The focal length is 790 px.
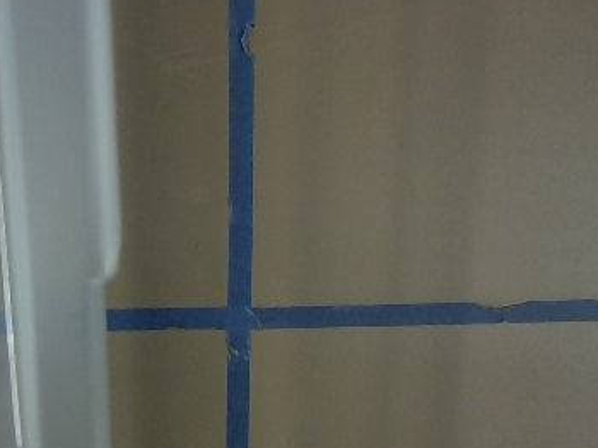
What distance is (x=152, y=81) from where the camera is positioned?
11.82 inches

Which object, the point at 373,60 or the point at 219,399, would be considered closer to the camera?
the point at 373,60

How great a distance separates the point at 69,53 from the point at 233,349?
137 millimetres

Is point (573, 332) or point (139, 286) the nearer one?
point (139, 286)

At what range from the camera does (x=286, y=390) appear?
0.342m

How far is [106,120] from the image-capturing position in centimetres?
30.1

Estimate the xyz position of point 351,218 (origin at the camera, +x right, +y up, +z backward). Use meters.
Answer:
(0.021, 0.002, -0.327)

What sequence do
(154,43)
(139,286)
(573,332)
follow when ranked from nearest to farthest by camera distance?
(154,43) < (139,286) < (573,332)

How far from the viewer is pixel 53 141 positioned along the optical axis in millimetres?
299

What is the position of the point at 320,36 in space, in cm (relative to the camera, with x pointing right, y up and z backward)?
(0.8, 7.1, -30.7)

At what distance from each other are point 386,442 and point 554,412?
77 millimetres

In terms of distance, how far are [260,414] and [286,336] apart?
38mm

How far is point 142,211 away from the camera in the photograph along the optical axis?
31.2cm

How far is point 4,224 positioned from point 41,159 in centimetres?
3.0

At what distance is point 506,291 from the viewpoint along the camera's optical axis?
0.347m

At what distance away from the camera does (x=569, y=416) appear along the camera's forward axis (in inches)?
14.48

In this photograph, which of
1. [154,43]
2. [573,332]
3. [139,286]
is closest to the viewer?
[154,43]

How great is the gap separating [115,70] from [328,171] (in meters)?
0.092

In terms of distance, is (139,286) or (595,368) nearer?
(139,286)

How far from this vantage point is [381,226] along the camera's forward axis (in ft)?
1.084

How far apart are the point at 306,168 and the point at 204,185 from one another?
0.041 m

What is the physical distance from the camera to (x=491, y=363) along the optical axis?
35.4 centimetres

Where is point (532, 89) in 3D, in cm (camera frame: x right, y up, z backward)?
(9.1, 5.3, -32.7)
